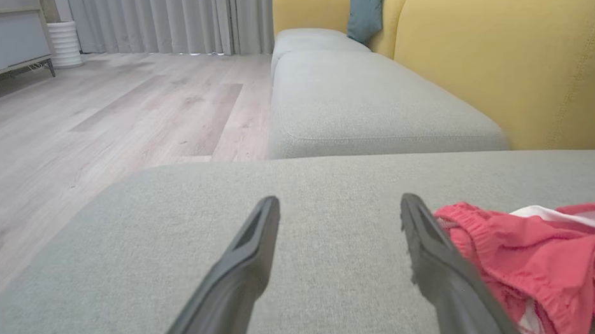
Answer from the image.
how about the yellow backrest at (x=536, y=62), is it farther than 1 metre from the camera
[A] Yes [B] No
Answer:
B
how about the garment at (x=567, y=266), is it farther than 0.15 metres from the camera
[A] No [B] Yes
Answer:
B
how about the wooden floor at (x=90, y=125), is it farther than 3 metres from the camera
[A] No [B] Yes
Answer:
A
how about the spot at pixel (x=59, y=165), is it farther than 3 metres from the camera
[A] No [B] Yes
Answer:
A
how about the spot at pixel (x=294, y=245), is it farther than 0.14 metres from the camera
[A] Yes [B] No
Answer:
A
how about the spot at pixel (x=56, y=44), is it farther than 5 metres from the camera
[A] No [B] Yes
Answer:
A
